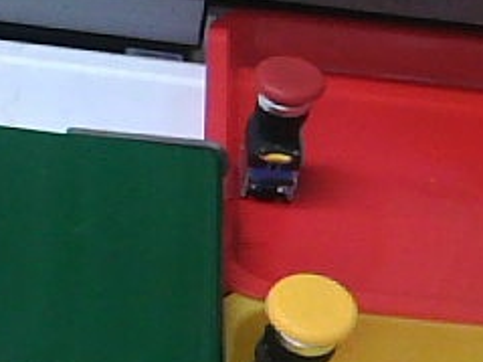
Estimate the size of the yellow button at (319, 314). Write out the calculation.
Actual size ≈ 3.6 cm
Edge pixels: (271, 290), (351, 330)
Size in pixels = √((351 - 271)² + (330 - 290)²) = 89 px
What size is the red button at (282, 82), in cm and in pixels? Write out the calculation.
Actual size ≈ 3.5 cm
Edge pixels: (257, 82), (324, 82)
Size in pixels = 324 - 257 = 67 px
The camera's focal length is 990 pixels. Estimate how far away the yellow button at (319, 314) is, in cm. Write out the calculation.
Distance from the camera = focal length × actual size / size in pixels = 990 × 3.6 / 89 = 40.0 cm
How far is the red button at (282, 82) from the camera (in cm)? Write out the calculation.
Distance from the camera = focal length × actual size / size in pixels = 990 × 3.5 / 67 = 51.7 cm
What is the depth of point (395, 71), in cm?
64.5
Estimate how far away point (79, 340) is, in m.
0.40
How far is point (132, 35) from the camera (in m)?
0.66
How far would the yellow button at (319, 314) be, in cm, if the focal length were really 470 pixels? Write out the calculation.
Distance from the camera = focal length × actual size / size in pixels = 470 × 3.6 / 89 = 19.0 cm
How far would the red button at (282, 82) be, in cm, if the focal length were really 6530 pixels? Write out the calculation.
Distance from the camera = focal length × actual size / size in pixels = 6530 × 3.5 / 67 = 341.1 cm
